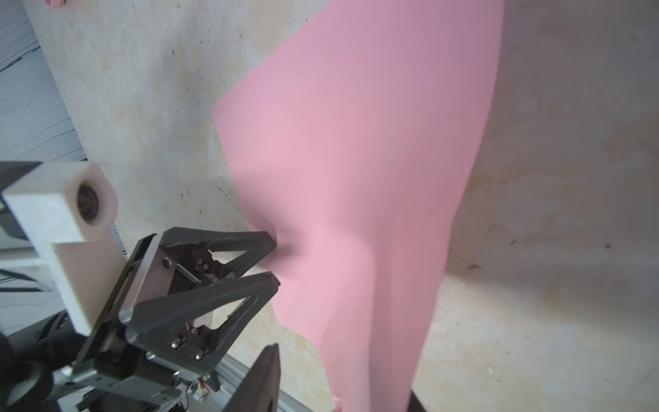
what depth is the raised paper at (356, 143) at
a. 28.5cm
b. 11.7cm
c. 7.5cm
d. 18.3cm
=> b
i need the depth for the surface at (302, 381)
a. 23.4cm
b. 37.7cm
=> a
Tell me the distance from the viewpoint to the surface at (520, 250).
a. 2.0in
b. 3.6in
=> b
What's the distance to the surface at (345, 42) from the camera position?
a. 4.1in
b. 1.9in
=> a
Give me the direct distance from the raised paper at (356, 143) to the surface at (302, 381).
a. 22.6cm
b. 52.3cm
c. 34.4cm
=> a
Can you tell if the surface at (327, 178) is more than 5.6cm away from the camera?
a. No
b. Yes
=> b
